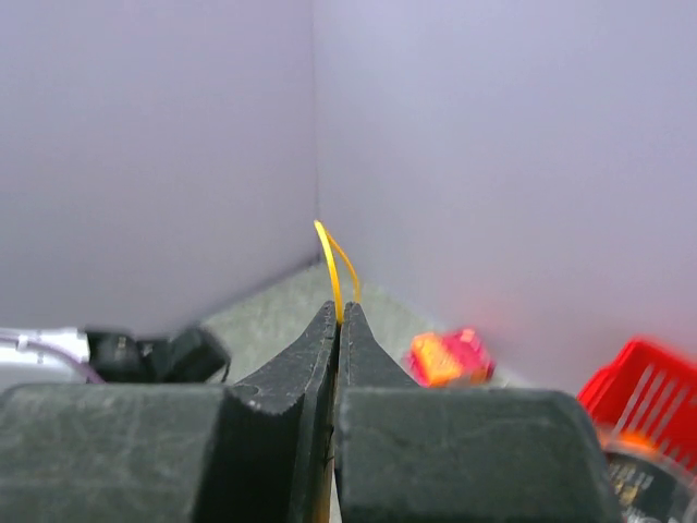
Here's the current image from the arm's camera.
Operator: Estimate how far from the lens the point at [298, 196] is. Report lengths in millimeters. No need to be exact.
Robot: 1024
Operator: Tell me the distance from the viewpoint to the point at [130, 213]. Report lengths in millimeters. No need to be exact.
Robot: 750
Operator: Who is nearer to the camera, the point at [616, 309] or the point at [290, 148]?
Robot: point at [616, 309]
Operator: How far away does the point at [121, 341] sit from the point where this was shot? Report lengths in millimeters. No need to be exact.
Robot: 487
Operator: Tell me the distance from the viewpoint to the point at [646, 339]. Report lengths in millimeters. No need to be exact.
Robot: 624
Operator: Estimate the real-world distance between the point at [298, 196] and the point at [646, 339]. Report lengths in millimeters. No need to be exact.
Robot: 742
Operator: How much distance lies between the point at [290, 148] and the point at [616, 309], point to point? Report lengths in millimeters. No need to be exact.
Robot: 693
